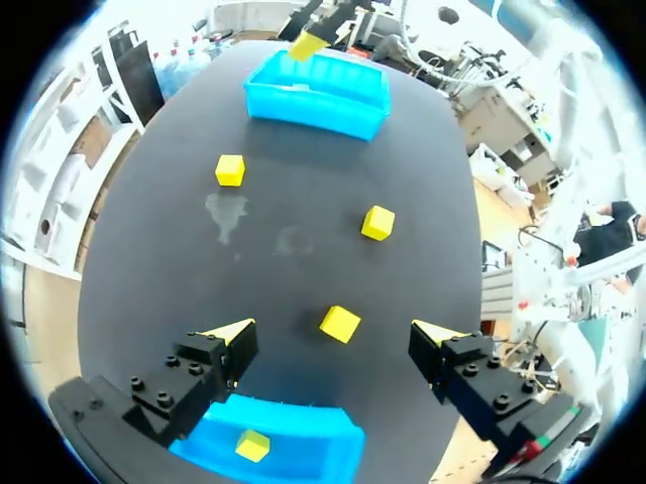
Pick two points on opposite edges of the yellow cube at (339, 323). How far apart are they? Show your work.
Actual span ≈ 3.3 cm
Edge pixels: (332, 337), (347, 310)
Span in pixels = √((347 − 332)² + (337 − 310)²) = 31 px
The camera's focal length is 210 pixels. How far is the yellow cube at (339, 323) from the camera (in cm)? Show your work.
Distance = focal length × actual span / span in pixels = 210 × 3.3 / 31 = 22.4 cm
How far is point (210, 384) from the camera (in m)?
0.054
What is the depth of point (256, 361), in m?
0.205
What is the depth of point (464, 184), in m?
0.368
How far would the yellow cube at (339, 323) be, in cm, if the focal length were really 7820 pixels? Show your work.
Distance = focal length × actual span / span in pixels = 7820 × 3.3 / 31 = 832.5 cm
